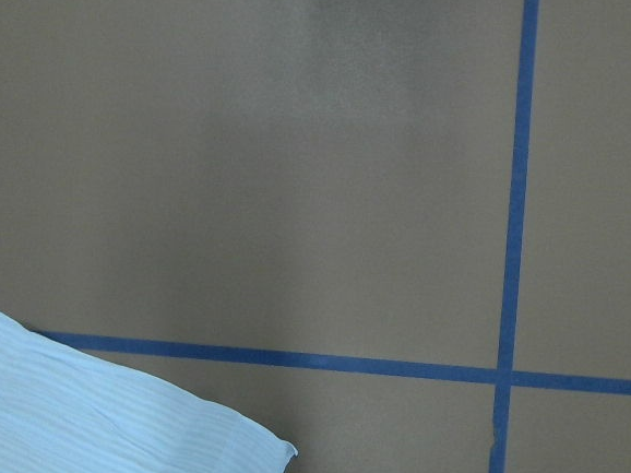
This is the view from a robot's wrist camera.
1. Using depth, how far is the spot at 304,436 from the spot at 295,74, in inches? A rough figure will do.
9 inches
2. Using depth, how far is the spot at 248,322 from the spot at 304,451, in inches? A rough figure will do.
4 inches
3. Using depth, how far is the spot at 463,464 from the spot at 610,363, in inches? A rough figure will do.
5 inches
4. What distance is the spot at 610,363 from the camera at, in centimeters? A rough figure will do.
33 centimeters
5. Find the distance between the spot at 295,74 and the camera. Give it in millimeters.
333 millimeters
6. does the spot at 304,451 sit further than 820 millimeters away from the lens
No
